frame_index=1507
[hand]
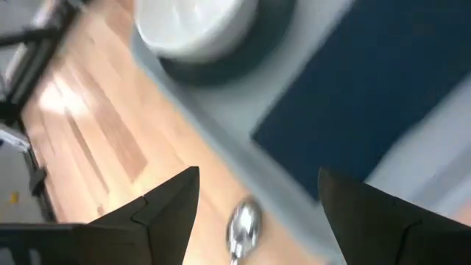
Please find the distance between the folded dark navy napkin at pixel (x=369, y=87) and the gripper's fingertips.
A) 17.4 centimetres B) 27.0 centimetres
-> A) 17.4 centimetres
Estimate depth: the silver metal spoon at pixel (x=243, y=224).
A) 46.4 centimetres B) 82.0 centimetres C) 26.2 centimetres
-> C) 26.2 centimetres
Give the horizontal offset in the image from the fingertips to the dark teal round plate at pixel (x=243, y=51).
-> Left: 0.3 centimetres
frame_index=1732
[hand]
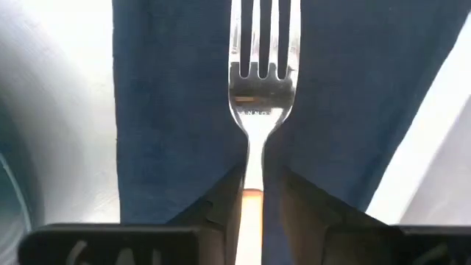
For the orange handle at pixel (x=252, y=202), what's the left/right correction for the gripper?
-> Left: 0.3 centimetres
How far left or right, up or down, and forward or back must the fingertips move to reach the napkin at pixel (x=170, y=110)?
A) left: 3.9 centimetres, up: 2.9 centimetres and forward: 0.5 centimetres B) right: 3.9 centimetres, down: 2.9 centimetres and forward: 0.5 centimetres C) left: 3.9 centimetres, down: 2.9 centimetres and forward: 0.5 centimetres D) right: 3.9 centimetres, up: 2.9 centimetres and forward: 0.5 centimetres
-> A) left: 3.9 centimetres, up: 2.9 centimetres and forward: 0.5 centimetres
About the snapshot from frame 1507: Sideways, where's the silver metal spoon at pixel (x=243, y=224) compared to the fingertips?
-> Left: 0.4 centimetres
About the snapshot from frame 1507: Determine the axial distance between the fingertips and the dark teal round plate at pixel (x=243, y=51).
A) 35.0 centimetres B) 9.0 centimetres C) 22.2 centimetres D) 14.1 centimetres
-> C) 22.2 centimetres
